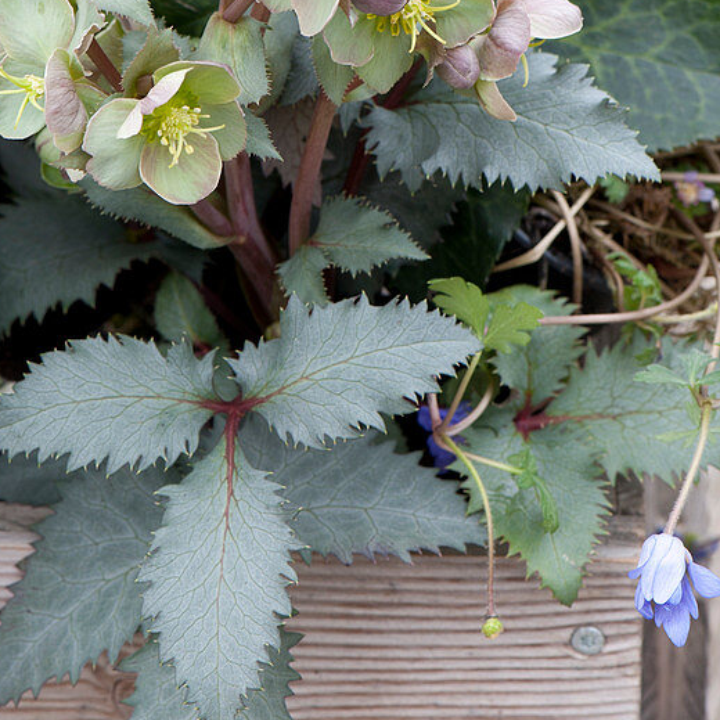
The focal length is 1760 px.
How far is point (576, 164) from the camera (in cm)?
63.7
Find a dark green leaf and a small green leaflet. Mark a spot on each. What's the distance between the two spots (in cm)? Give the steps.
Dark green leaf: at (501, 147), depth ≈ 65.4 cm
Small green leaflet: at (220, 579), depth ≈ 60.7 cm
Difference in the image plane ≈ 18.2 cm
Depth difference = 65.4 − 60.7 = 4.7 cm
Straight-line distance = √(difference in the image plane² + depth difference²) = √(18.2² + 4.7²) = 18.8 cm
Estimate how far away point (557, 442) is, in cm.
69.7
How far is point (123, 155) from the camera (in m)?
0.553
